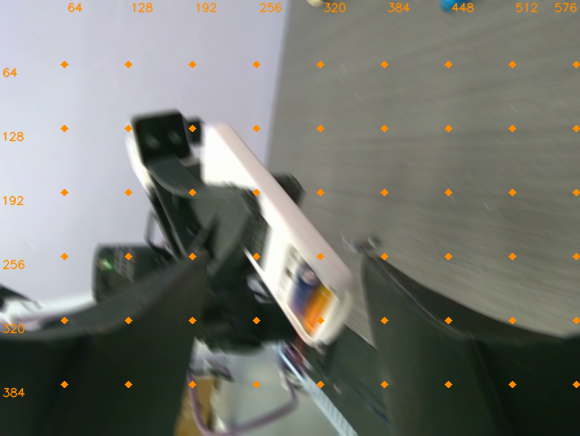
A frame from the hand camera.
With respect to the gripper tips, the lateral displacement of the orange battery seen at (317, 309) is 1.5 cm right.
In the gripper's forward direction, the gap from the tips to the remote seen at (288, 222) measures 2.0 cm.
